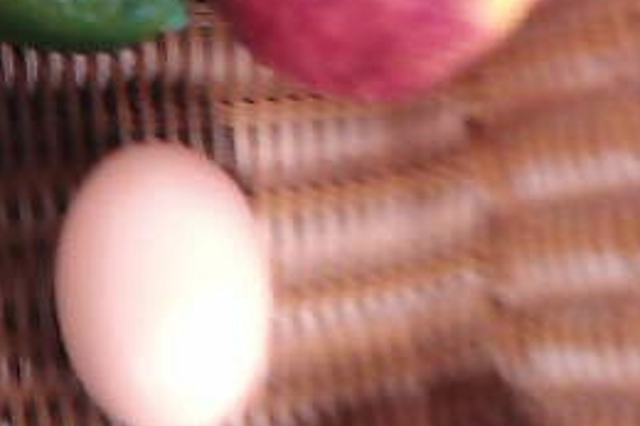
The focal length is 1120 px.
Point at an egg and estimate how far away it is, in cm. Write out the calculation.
Location: (161, 257)
Edges: (55, 295), (269, 295)
Span in the image = 269 − 55 = 214 px
Actual span ≈ 4.2 cm
Distance = focal length × actual span ÷ span in the image = 1120 × 4.2 ÷ 214 = 22.0 cm
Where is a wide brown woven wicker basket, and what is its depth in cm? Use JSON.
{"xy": [515, 262], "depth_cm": 26.1}
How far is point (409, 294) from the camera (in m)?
0.264
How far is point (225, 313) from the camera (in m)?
0.215
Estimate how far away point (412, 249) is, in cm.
26.6
